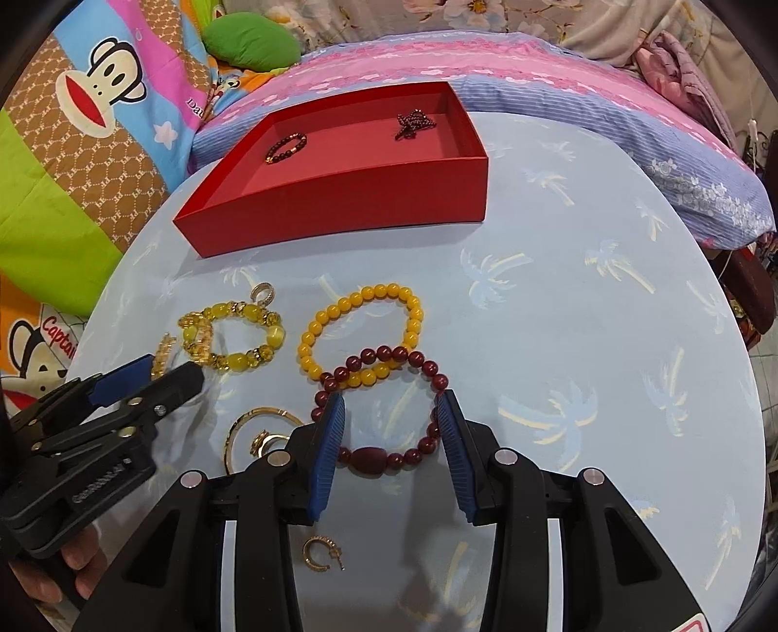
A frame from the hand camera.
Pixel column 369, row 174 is 5 cm above the table.
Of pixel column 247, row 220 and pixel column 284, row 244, pixel column 284, row 244 is lower.
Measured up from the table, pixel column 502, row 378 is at 0 cm.
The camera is 14 cm above the table.
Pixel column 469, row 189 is 3 cm above the table.
